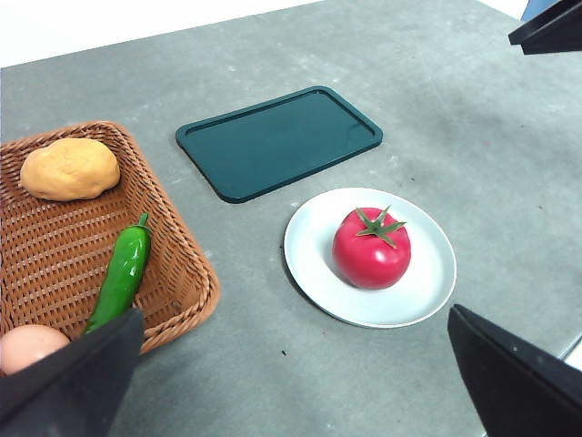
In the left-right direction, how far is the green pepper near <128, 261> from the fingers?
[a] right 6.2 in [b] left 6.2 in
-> b
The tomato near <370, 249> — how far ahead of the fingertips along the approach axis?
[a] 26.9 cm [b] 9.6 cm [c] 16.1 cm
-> a
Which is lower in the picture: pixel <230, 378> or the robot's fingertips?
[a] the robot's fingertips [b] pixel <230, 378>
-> b
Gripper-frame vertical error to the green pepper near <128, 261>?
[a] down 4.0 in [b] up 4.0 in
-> a
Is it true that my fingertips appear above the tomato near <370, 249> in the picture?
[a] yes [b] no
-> b
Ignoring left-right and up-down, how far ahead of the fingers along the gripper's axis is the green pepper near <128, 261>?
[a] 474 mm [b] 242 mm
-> b
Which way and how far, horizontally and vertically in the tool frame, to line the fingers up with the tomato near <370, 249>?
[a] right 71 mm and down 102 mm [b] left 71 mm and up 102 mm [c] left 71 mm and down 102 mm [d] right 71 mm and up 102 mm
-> a
